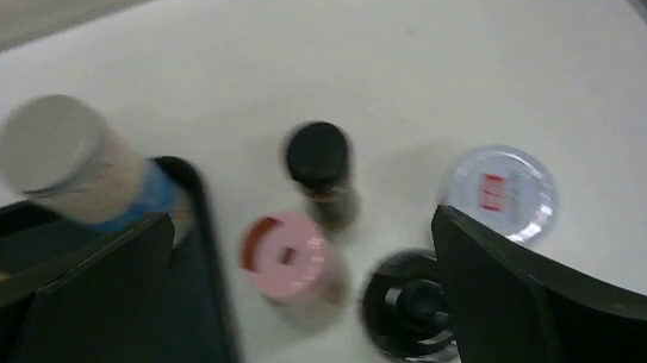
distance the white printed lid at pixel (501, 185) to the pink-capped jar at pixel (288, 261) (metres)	0.124
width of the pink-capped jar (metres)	0.042
